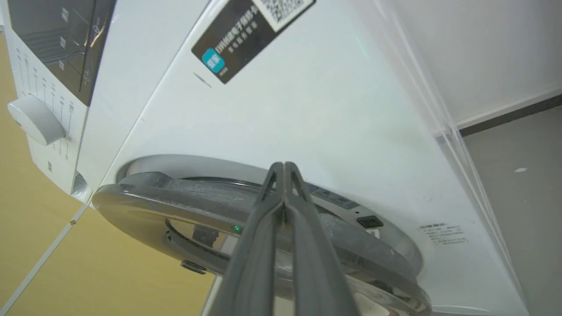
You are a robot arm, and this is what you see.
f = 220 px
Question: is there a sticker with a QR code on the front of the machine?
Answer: Yes, there's a dark sticker with a QR code near the top of the photo.

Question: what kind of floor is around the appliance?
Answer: It looks like a plain, smooth yellowish-tan floor or wall surface on one side and grey on the other.

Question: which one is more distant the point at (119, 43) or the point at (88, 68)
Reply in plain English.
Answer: Comparing how far the point at (119, 43) and the point at (88, 68) are from the camera, the farther is the point at (88, 68).

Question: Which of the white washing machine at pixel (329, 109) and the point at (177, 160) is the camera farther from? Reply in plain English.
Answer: Ranking the white washing machine at pixel (329, 109) and the point at (177, 160) by depth, the farther comes out as the point at (177, 160).

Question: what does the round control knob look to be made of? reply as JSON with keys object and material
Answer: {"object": "control knob", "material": "plastic"}

